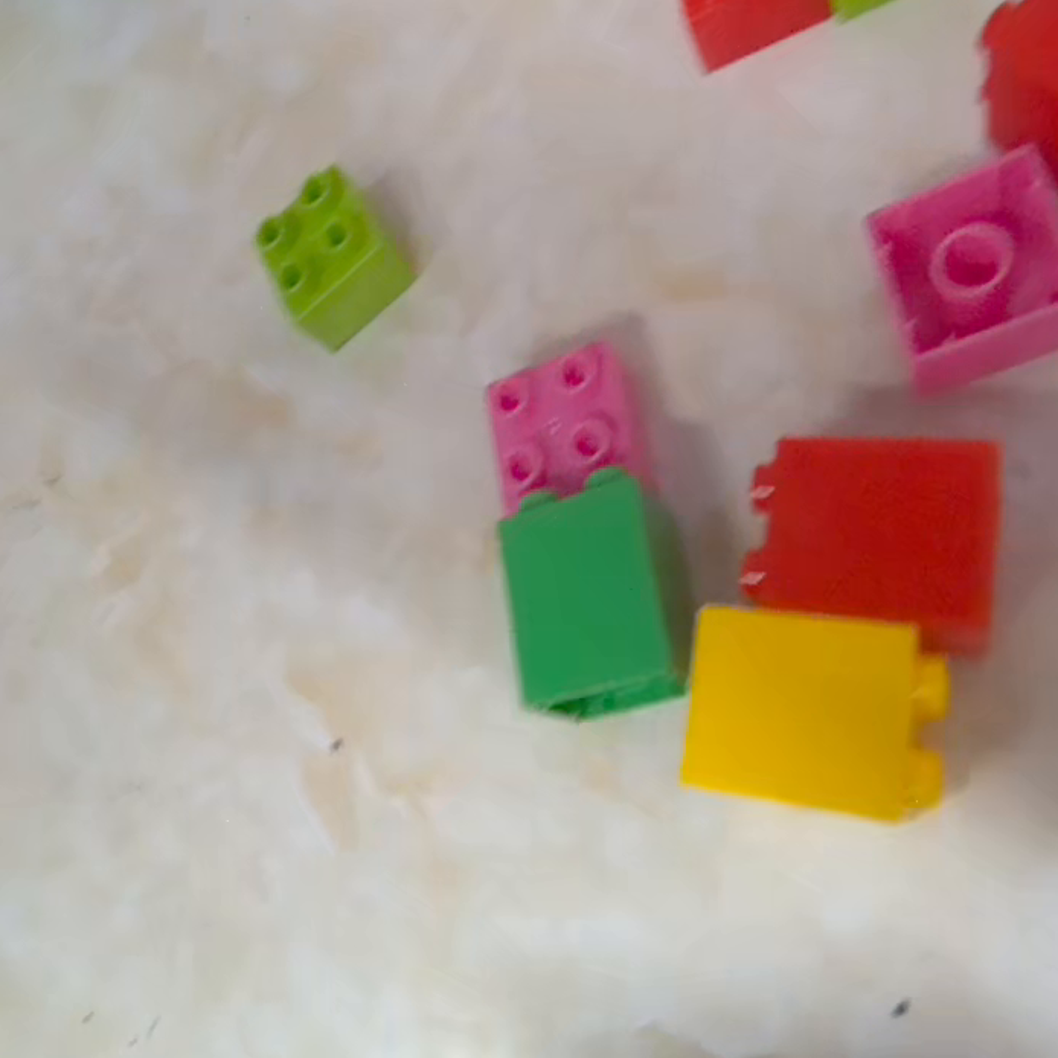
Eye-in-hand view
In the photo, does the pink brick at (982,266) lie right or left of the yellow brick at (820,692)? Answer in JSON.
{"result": "right"}

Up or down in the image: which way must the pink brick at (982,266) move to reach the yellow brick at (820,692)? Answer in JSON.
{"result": "down"}

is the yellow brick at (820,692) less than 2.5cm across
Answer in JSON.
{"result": false}

